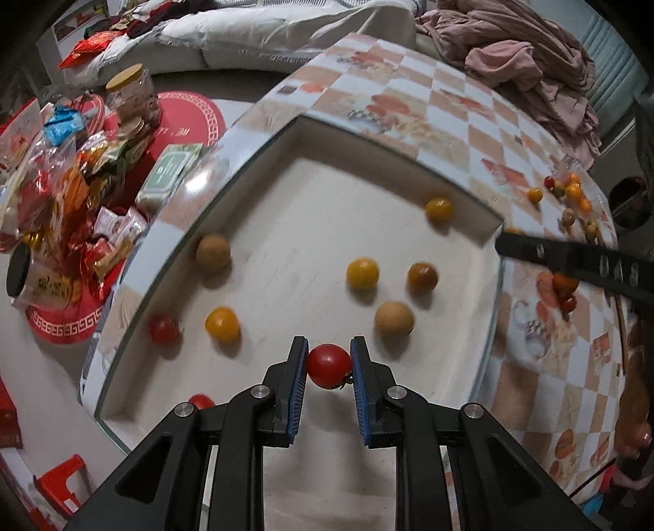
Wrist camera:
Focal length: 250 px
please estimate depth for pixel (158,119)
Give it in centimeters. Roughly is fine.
Pixel (158,119) sits about 44 centimeters away.
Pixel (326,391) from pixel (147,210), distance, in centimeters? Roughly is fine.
I get 40 centimeters.
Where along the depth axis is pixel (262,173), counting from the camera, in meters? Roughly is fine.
Depth: 0.19 meters.
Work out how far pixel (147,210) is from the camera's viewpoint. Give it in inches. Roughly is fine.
The camera is 13 inches from pixel (147,210).
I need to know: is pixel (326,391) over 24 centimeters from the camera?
No.
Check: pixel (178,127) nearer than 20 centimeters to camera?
No.
